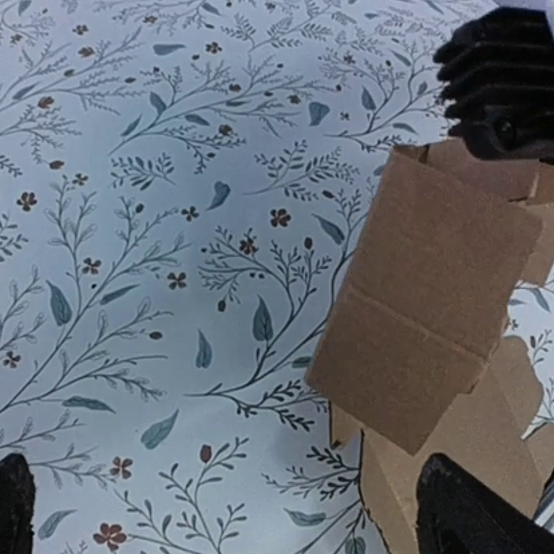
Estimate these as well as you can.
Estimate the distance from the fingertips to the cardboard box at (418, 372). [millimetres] 74 mm in a straight line.
